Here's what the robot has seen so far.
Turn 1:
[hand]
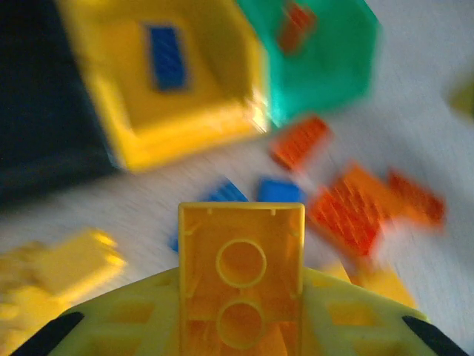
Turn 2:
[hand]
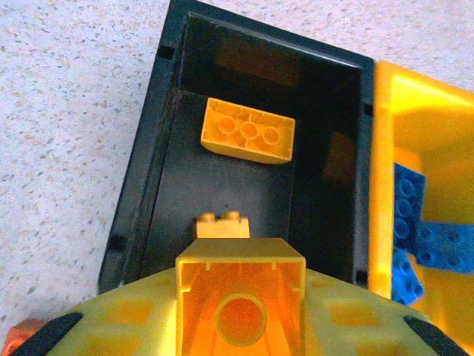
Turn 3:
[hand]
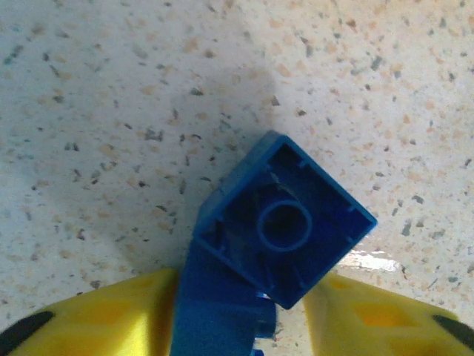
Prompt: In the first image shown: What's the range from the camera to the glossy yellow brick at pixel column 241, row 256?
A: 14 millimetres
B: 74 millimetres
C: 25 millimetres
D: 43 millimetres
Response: B: 74 millimetres

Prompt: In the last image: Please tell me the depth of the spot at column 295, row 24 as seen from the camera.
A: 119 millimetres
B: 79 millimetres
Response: B: 79 millimetres

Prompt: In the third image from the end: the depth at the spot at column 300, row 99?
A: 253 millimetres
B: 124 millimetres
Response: A: 253 millimetres

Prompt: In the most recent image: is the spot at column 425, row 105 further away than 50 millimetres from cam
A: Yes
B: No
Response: A: Yes

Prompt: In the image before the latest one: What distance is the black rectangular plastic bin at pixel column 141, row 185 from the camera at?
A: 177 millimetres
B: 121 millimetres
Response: B: 121 millimetres

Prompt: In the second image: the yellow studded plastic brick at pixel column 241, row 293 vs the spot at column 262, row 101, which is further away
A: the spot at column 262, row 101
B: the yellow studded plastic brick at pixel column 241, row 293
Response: A: the spot at column 262, row 101

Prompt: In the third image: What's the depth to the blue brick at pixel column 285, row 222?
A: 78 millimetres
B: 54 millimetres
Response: A: 78 millimetres

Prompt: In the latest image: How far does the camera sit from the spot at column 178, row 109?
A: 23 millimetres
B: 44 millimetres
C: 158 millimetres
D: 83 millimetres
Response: D: 83 millimetres

